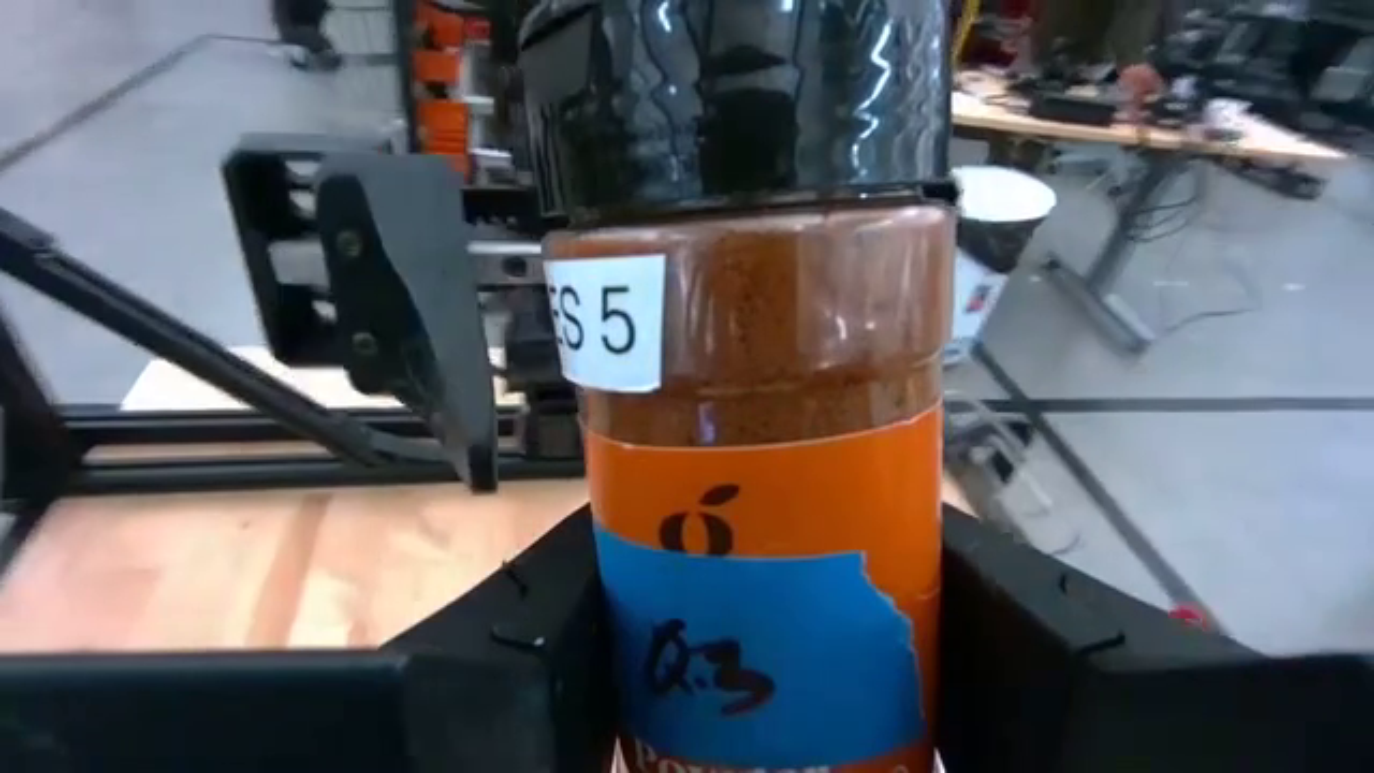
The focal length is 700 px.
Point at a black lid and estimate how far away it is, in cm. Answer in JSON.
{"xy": [713, 104], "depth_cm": 6.2}
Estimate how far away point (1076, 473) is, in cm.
197.0
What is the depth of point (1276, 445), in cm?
220.0
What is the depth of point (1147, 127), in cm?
207.9
